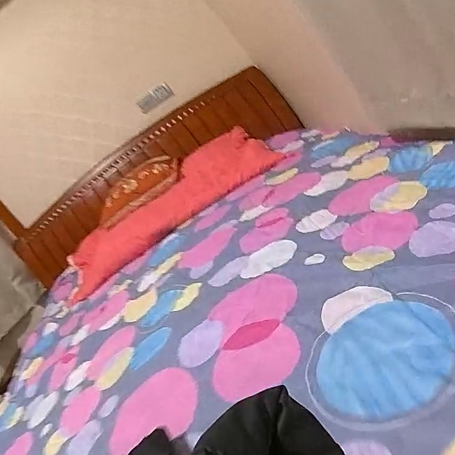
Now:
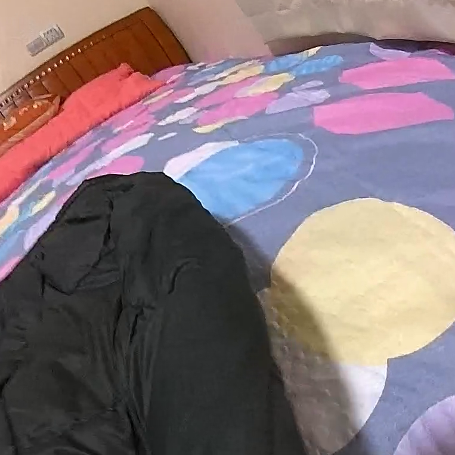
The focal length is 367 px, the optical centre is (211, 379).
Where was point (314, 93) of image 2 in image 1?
[453, 229]
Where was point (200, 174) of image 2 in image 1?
[360, 332]
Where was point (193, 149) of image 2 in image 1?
[346, 290]
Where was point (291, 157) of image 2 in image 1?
[446, 342]
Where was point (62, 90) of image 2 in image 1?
[178, 151]
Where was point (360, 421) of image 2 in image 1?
out of view
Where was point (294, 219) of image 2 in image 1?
[448, 432]
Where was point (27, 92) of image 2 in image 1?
[142, 151]
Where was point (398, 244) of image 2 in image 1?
out of view
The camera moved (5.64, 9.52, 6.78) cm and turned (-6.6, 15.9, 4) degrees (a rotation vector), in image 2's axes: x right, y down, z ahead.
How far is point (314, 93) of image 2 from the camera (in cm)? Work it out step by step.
Same point in image 1: (453, 229)
Lens distortion: too large to triangulate
Depth by eye ≈ 32.1 cm
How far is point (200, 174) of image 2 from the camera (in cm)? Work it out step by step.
Same point in image 1: (360, 332)
Lens distortion: too large to triangulate
Depth by eye ≈ 29.5 cm
